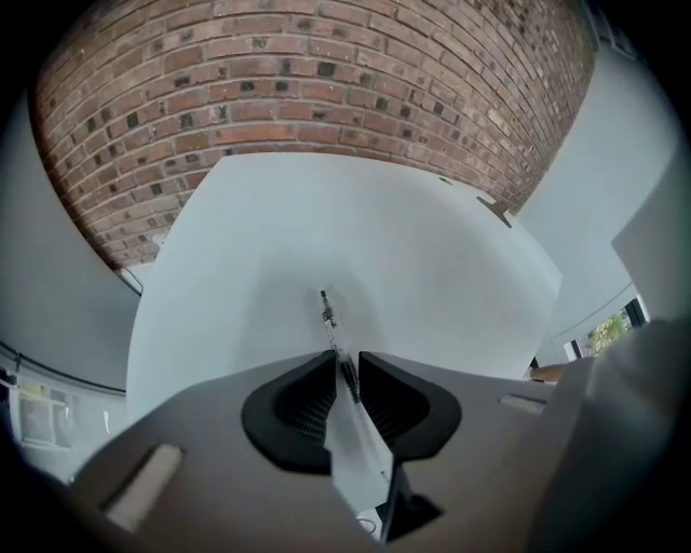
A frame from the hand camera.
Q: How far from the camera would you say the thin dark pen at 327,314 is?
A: 5.4 in
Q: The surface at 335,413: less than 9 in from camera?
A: yes
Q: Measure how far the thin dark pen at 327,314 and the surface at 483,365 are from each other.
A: 7.1 in
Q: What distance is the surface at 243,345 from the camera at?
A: 4.3 in
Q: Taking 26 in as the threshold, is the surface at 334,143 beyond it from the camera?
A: no
